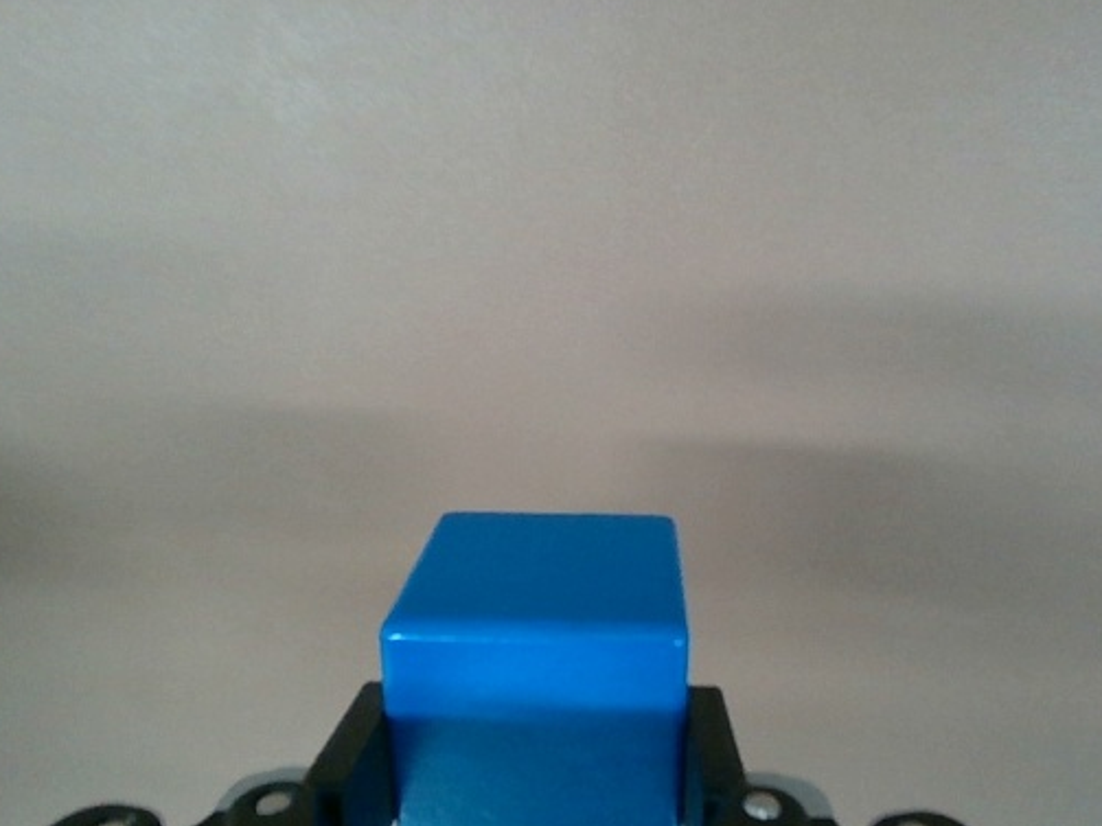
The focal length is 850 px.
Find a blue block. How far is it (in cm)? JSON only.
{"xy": [533, 695], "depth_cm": 13.4}
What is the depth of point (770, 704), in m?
0.381
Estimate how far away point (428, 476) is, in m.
0.361
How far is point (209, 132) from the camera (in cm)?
32.8
